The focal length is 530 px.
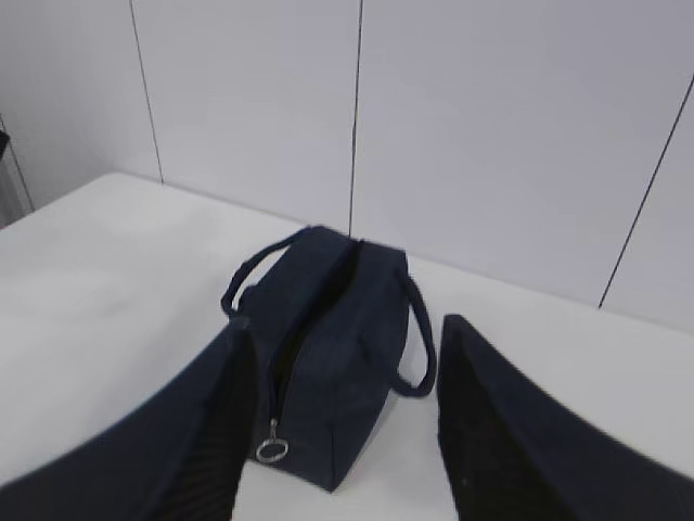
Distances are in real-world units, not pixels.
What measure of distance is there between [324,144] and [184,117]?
28.2 centimetres

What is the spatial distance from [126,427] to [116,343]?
2.201ft

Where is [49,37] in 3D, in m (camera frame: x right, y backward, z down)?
(-0.552, -0.987, -0.373)

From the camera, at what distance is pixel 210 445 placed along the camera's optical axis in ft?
0.277

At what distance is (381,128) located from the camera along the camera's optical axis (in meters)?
0.760

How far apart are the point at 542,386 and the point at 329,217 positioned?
1.420 ft

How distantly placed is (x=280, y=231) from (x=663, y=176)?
1.830 ft

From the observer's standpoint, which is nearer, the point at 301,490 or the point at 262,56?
the point at 301,490

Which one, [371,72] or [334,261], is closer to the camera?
[334,261]

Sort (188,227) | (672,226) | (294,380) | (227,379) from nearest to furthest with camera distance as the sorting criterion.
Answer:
1. (227,379)
2. (294,380)
3. (672,226)
4. (188,227)

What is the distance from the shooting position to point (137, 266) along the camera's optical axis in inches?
32.06

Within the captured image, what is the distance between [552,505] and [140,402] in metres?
0.630

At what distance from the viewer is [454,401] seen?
0.346ft

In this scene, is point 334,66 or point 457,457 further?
point 334,66

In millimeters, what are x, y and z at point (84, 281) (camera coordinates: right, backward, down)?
(-387, -781, 60)

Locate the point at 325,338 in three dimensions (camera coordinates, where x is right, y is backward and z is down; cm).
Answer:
(-2.0, -45.8, 8.4)

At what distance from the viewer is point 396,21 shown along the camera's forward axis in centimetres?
67.0

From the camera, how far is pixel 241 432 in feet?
0.340

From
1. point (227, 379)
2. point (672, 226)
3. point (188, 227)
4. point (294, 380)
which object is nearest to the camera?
point (227, 379)

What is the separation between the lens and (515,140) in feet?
2.238

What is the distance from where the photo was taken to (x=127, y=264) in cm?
81.6

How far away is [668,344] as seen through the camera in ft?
2.296

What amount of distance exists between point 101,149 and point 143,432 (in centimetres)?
114.2
